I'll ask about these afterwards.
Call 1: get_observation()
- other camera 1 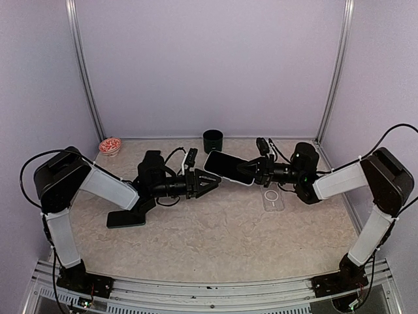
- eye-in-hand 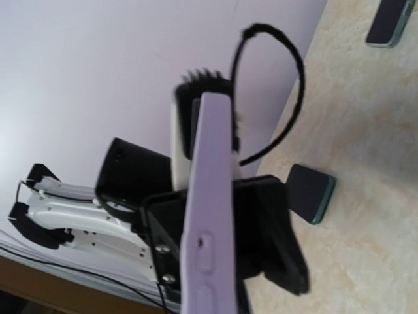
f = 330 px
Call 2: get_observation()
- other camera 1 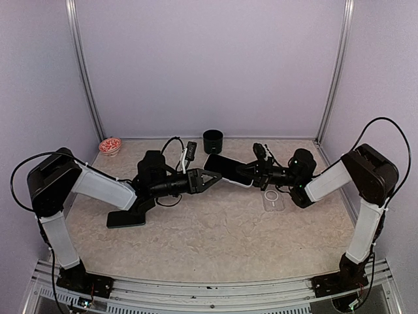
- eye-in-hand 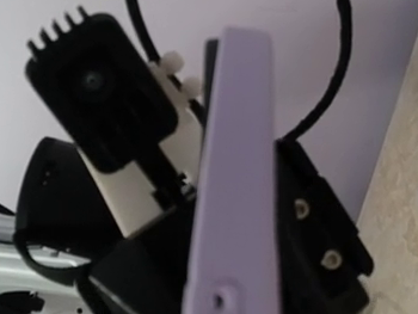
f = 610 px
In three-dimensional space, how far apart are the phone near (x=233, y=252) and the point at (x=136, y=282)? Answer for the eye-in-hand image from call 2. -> 4.2 inches
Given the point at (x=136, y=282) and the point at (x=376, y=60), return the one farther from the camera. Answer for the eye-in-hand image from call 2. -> the point at (x=376, y=60)
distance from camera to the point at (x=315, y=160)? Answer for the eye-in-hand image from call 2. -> 32.0 inches
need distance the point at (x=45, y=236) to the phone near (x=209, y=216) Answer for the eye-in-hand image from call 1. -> 18.0 inches
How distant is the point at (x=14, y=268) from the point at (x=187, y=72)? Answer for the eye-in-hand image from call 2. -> 16.2 inches
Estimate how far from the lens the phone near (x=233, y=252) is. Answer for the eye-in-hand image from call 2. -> 3.2 inches
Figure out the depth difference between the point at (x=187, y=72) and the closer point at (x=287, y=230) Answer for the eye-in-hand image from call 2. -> 24.1 inches
